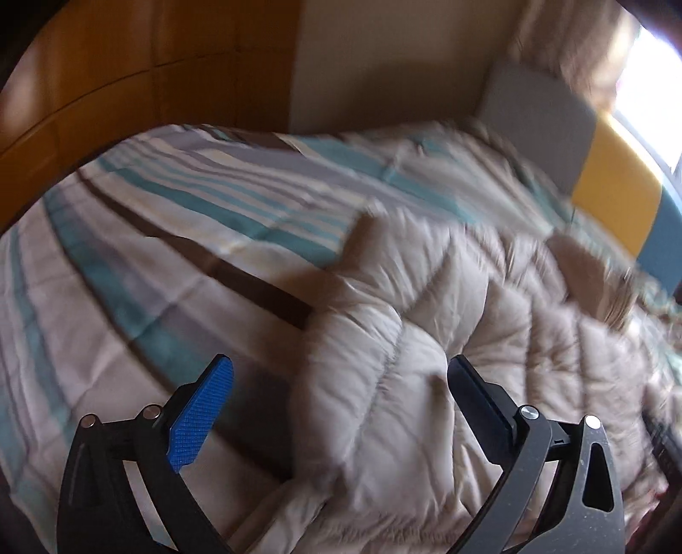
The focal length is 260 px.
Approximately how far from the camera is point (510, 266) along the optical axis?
0.619 ft

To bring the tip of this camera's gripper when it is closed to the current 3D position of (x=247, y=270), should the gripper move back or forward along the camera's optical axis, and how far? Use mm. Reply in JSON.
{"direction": "forward", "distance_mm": 57}

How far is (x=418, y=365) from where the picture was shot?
0.372 feet

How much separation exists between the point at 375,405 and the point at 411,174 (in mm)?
368

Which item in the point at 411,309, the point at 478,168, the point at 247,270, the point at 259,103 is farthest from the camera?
the point at 259,103

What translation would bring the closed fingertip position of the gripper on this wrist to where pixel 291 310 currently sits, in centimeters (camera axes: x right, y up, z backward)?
(-3.4, 1.7, -4.2)

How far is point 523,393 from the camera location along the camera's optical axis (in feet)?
0.385

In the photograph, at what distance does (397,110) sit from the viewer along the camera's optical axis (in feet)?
3.143

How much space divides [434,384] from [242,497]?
4.52 inches

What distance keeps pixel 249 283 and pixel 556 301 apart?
26.2 cm

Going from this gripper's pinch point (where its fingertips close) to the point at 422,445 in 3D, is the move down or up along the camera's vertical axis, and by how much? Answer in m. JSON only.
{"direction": "down", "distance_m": 0.032}

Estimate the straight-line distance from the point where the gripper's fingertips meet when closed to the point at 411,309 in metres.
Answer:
0.041

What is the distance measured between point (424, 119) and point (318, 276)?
107.0 cm

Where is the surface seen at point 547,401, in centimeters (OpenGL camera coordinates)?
(12.1, -7.0, -10.8)

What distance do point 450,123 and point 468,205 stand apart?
18.40 inches

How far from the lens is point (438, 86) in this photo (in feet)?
2.589

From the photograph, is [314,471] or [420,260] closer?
[314,471]

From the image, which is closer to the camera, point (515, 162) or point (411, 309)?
point (411, 309)

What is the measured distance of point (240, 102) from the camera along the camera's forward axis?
919mm

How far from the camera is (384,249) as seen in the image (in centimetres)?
13.8

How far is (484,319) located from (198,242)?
8.80 inches

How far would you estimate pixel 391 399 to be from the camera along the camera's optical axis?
0.333ft

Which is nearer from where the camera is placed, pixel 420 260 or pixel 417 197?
pixel 420 260

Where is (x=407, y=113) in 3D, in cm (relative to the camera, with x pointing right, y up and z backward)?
(28.0, 74.1, -94.0)

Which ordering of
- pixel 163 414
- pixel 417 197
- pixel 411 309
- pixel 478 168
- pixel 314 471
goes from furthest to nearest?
pixel 478 168
pixel 417 197
pixel 411 309
pixel 314 471
pixel 163 414

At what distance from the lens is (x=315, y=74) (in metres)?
1.014

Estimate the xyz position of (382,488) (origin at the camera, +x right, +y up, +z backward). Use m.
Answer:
(0.016, -0.081, -0.079)
